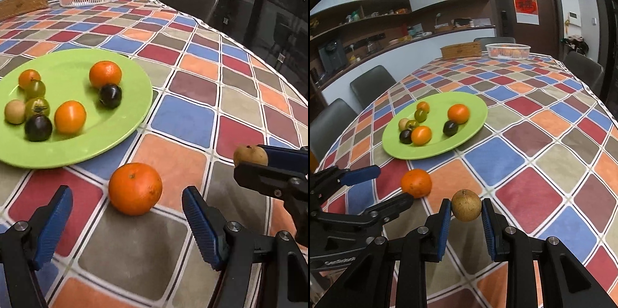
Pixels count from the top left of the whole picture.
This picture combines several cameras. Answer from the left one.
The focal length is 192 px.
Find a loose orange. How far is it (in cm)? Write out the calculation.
Location: (135, 188)
Edge pixels: (108, 189), (163, 189)
Size in the image = 163 - 108 = 55 px
True size ≈ 3.9 cm
Distance from the camera = focal length × true size / size in the image = 192 × 3.9 / 55 = 13.6 cm
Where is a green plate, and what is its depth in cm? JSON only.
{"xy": [98, 145], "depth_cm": 16.4}
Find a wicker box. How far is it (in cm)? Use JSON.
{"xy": [20, 6], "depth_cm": 59.0}
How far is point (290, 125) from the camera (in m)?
0.223
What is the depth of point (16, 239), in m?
0.064
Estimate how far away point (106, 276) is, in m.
0.112
